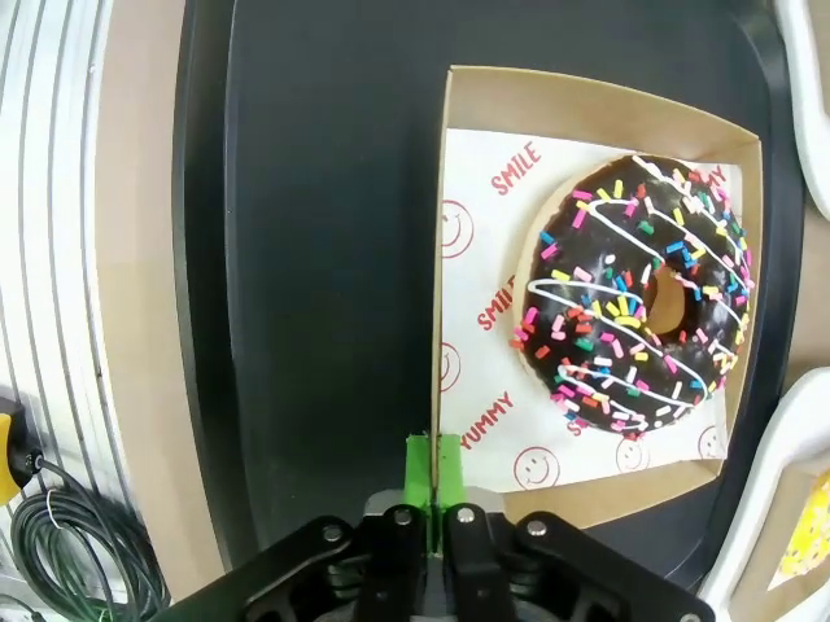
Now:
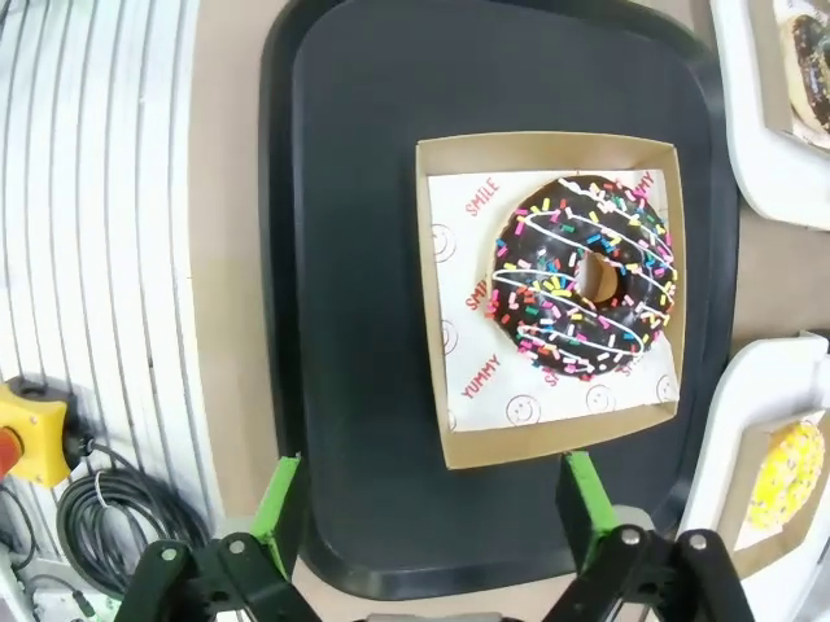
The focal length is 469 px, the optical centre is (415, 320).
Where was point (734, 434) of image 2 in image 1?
[773, 475]
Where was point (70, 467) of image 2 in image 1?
[19, 483]
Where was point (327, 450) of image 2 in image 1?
[275, 507]
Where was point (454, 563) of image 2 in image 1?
out of view
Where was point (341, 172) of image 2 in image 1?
[288, 140]
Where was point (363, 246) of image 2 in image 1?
[317, 243]
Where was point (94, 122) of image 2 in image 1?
[42, 97]
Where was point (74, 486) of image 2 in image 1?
[27, 503]
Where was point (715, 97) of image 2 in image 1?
[775, 69]
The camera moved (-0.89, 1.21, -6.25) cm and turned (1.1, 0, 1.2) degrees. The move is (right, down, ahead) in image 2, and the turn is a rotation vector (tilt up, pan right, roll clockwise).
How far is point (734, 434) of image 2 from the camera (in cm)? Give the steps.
Same point in image 1: (773, 475)
Lens distortion: too large to triangulate
Estimated depth: about 27.0 cm
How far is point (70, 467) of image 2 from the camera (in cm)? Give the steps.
Same point in image 1: (19, 483)
Lens distortion: too large to triangulate
Estimated depth: about 32.5 cm
